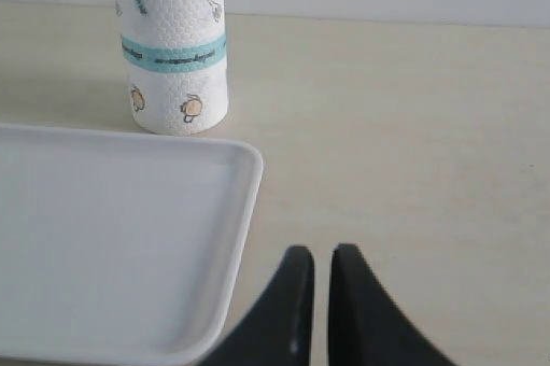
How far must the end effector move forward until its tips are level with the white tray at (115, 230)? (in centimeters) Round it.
21 centimeters
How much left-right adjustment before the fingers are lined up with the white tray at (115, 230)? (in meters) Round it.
left: 0.14 meters
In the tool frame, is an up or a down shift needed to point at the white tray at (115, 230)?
down
